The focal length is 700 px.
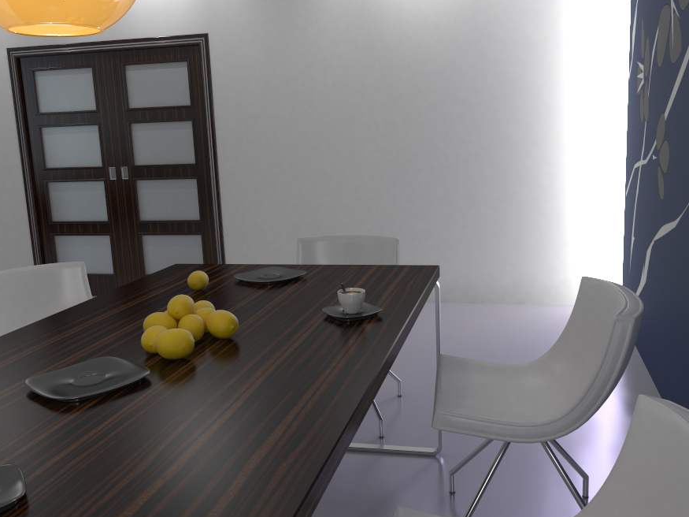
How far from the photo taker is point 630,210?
426cm

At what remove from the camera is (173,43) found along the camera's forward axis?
5356 mm

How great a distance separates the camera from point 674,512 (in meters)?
1.14

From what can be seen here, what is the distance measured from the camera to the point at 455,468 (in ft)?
8.19

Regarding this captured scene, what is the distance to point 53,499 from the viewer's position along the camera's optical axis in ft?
3.55

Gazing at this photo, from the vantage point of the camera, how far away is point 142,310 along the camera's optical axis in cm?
221

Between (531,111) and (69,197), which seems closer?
(531,111)

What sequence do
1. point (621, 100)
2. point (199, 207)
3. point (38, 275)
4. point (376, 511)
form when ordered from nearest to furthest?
point (376, 511), point (38, 275), point (621, 100), point (199, 207)

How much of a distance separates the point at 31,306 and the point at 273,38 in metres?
2.99

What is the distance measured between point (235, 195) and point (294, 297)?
3314 mm

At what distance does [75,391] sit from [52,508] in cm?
47

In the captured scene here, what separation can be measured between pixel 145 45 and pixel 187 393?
4538 millimetres

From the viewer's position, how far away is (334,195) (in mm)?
5283

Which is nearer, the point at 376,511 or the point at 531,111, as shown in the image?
the point at 376,511

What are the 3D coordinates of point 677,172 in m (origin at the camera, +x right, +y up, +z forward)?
(1.43, 0.37, 2.96)

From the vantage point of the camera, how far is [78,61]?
5612mm

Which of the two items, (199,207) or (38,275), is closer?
(38,275)

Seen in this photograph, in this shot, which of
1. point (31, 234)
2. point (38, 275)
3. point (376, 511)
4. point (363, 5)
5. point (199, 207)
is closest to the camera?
point (376, 511)

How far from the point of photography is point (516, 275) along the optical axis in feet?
16.6

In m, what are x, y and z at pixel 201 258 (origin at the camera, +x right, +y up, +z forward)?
(-1.15, 0.00, 5.69)

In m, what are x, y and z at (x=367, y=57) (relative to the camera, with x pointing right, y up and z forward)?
(0.17, 1.45, 5.03)

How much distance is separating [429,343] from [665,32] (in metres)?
2.14

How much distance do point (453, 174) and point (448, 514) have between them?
3.05 m
